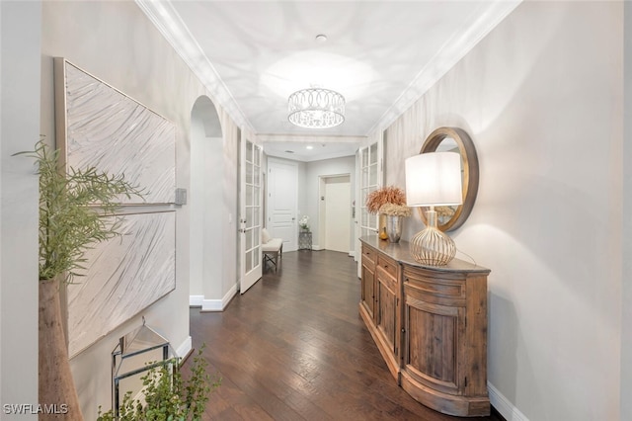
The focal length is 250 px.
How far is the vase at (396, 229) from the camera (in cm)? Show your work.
Opposite edges: (395, 215), (393, 243)
Real span: about 29.9 cm
Apparent span = sqrt((395 - 393)^2 + (243 - 215)^2) = 28 px
Depth = focal length * real span / apparent span = 250 * 29.9 / 28 = 267.0 cm
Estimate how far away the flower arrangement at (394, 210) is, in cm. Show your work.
Opposite edges: (379, 208), (411, 212)
Real span: about 33.5 cm
Apparent span = sqrt((411 - 379)^2 + (212 - 208)^2) = 32 px
Depth = focal length * real span / apparent span = 250 * 33.5 / 32 = 261.7 cm
